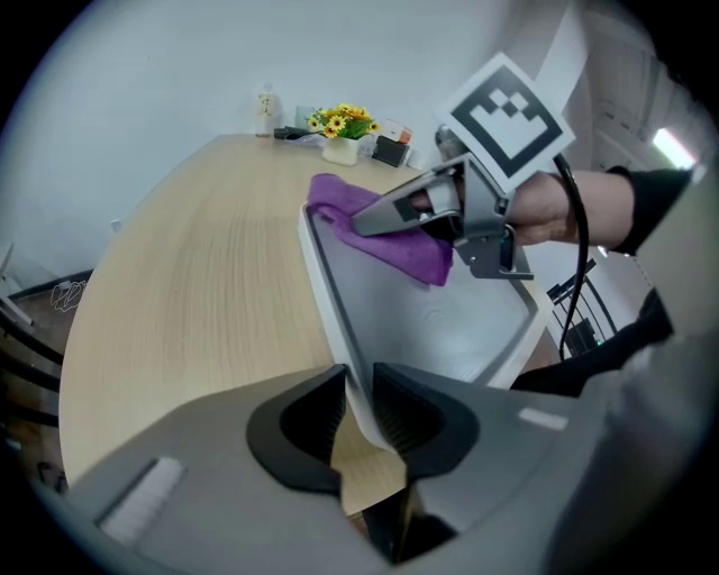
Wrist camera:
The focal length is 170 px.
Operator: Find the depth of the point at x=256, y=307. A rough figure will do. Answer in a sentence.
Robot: It's about 5 in away.
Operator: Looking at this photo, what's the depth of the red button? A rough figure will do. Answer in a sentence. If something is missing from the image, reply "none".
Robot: none
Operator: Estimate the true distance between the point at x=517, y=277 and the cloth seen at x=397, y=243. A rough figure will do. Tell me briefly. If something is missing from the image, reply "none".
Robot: Estimated: 5 in.
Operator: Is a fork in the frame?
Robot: No.
